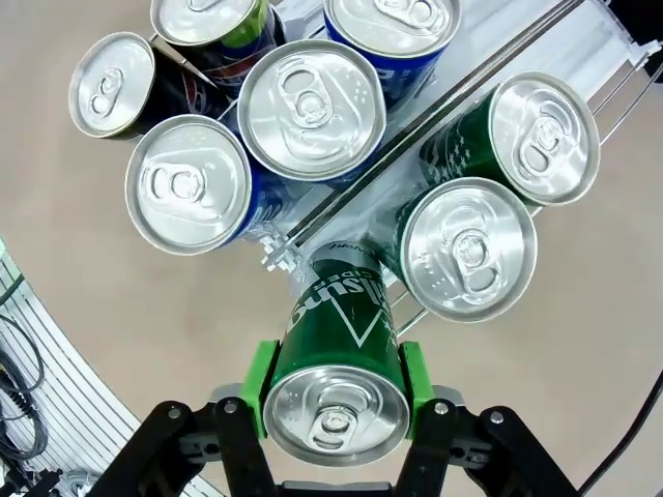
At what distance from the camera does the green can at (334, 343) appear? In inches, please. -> 4.5
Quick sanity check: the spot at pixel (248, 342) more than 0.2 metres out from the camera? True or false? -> True.
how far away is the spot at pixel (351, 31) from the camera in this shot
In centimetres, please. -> 11.6
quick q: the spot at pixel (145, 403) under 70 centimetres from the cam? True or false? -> True.
